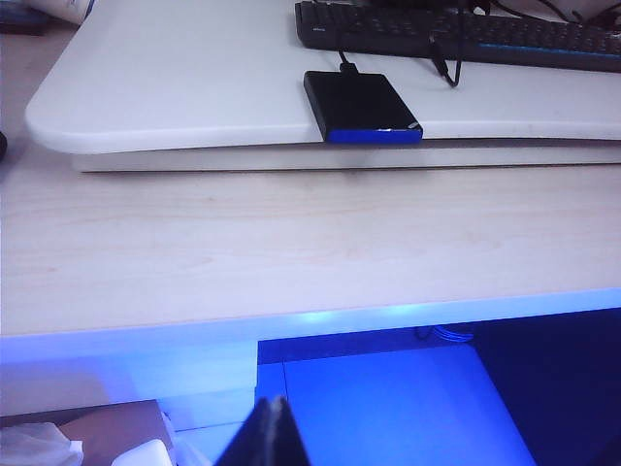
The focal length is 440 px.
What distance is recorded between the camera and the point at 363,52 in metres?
0.51

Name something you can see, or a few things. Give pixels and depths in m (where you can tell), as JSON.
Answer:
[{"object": "black keyboard", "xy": [470, 33], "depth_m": 0.543}, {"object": "portable hard drive", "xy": [361, 108], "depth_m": 0.369}, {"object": "thin black data cable", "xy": [345, 64]}, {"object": "white riser board", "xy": [176, 87], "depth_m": 0.388}]

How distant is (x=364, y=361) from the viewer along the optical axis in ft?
3.69

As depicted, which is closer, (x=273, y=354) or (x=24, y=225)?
(x=24, y=225)

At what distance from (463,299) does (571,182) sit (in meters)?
0.23

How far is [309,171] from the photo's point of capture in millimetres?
415

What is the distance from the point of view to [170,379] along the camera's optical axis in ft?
1.82

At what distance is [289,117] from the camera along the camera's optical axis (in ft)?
1.21

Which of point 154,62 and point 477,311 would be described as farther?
point 154,62

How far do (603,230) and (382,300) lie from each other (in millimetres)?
232

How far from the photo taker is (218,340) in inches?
11.30

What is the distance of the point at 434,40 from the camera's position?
20.19 inches

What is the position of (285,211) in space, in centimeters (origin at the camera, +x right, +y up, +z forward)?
(-2.8, 1.9, 36.7)

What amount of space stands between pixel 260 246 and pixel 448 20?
1.413 ft

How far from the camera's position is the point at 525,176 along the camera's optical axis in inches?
17.70

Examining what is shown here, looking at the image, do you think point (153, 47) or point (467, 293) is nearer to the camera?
point (467, 293)

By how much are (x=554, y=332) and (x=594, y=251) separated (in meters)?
0.64

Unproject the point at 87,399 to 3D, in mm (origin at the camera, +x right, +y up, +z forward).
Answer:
(-283, -203, 543)
